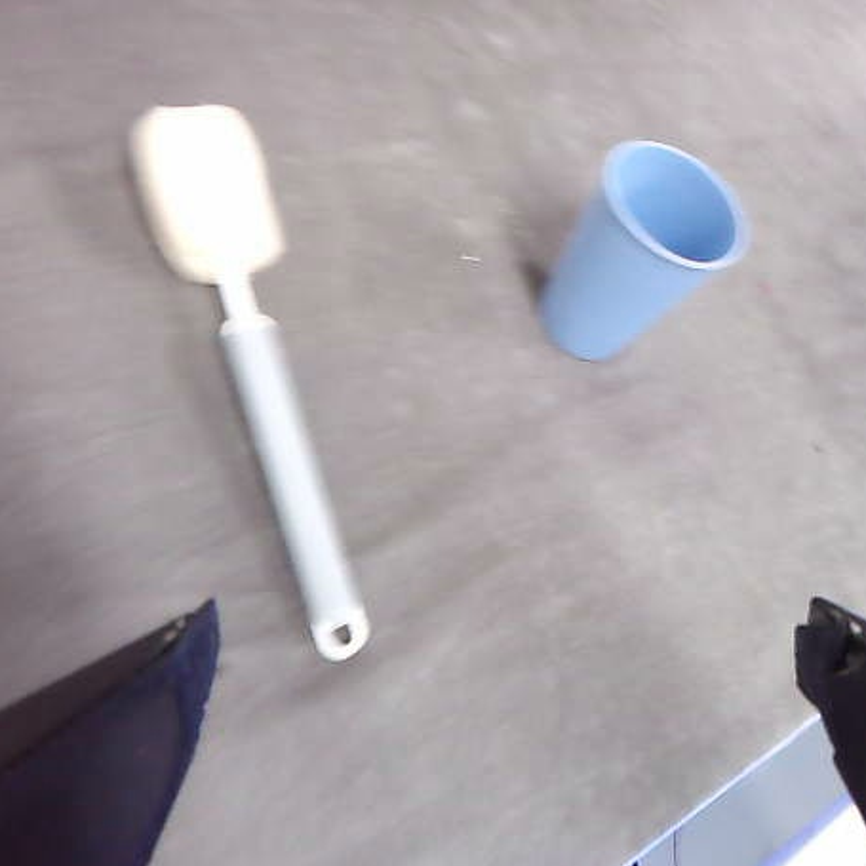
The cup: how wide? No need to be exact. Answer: About 7 centimeters
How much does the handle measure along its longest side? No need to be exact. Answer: About 17 centimeters
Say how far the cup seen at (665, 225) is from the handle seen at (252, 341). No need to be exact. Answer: About 23 centimeters
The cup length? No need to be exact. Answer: About 12 centimeters
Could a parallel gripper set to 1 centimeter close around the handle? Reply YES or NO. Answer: NO
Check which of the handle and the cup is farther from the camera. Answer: The cup
